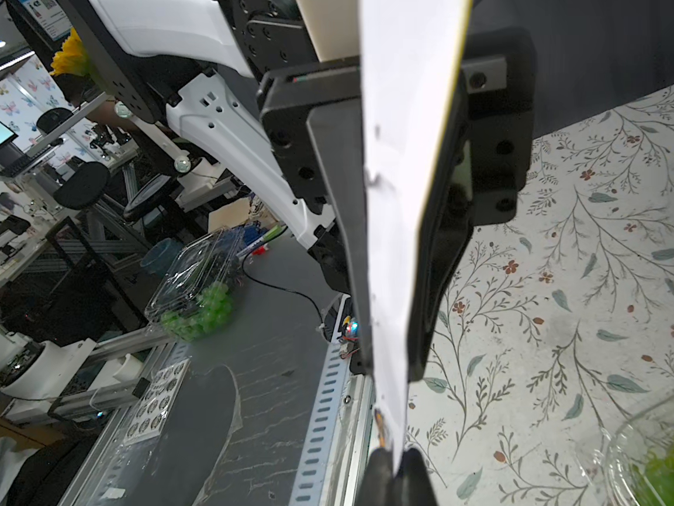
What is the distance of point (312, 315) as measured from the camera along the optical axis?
0.612 m

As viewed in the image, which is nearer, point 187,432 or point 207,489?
point 207,489

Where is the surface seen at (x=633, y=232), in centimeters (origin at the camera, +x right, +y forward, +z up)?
(32.0, 37.6, 2.1)

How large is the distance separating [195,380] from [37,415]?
0.387m

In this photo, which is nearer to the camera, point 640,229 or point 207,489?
point 640,229

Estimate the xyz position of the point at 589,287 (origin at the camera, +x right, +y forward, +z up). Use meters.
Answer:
(0.260, 0.367, -0.033)

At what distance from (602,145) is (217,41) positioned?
486 mm

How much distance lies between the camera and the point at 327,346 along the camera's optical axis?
1.791 ft

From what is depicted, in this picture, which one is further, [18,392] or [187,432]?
[18,392]

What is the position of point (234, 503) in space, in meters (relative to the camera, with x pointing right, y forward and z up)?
(-0.110, 0.466, -0.260)

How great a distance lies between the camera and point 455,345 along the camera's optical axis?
0.425 metres

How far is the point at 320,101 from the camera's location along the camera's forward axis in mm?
130

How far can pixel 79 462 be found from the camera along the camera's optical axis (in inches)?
30.57

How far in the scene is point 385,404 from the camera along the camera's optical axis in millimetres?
91

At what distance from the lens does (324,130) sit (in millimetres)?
122

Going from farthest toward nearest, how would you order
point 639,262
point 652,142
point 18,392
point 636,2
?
point 18,392
point 636,2
point 652,142
point 639,262

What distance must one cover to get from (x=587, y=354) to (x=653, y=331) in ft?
0.189

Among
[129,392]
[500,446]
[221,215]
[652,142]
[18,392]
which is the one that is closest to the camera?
[500,446]

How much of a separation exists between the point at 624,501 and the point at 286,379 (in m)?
0.406

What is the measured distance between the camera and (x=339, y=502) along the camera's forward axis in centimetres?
38.6

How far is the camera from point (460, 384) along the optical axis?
39.0cm

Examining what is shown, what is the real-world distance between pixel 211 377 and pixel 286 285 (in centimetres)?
17.7

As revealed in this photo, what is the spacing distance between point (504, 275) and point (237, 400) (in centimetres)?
39.9
